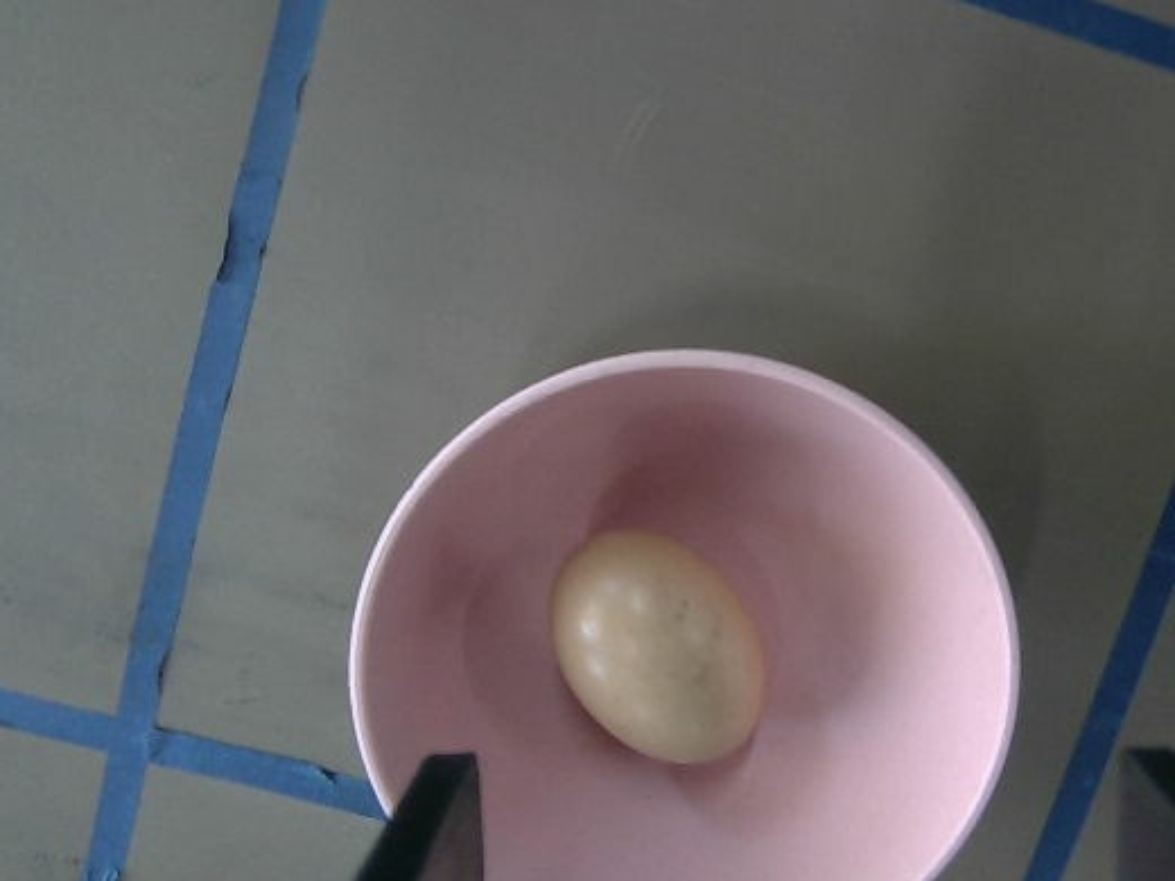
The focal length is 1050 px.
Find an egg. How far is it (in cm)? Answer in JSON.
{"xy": [656, 640], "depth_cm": 23.9}
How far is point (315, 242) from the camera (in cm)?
25.0
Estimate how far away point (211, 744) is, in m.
0.269
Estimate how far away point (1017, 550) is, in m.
0.266
